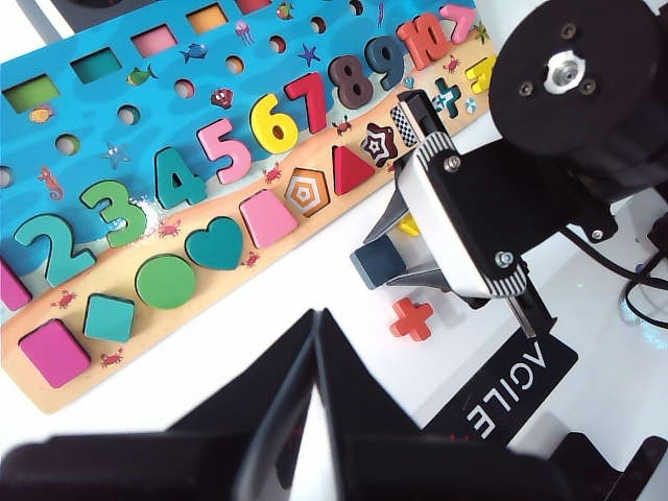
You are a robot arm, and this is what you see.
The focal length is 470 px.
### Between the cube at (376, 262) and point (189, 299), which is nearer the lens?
point (189, 299)

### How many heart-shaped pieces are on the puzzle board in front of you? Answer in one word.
One

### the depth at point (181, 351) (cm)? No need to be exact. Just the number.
31

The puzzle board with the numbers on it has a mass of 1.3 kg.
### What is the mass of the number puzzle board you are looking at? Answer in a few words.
1.3 kg

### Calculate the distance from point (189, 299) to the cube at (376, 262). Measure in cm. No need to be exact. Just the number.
14

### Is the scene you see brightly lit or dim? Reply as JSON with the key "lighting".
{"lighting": "bright"}

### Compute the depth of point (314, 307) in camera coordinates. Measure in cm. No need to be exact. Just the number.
34

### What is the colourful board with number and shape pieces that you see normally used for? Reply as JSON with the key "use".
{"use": "teaching children numbers and shapes through play"}

